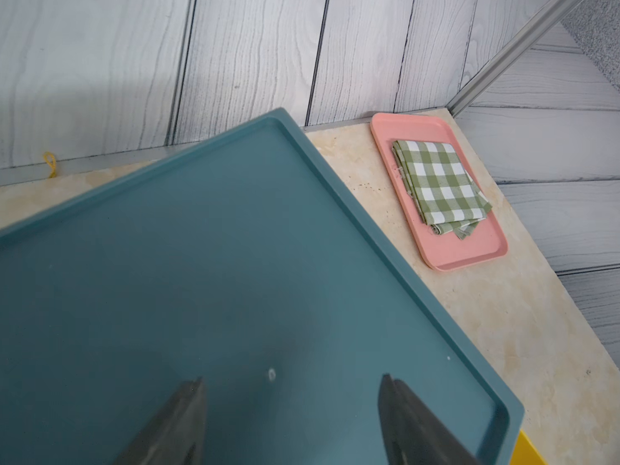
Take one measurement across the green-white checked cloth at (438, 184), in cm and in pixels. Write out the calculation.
Physical span ≈ 19.7 cm
Edge pixels: (410, 141), (470, 233)
Span in pixels = √((470 − 410)² + (233 − 141)²) = 110 px
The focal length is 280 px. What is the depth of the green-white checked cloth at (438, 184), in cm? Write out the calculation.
Depth = focal length × physical span / span in pixels = 280 × 19.7 / 110 = 50.1 cm
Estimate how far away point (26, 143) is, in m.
0.30
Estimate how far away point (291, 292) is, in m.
0.13
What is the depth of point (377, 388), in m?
0.12
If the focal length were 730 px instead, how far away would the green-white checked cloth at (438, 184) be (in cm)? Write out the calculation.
Depth = focal length × physical span / span in pixels = 730 × 19.7 / 110 = 130.7 cm
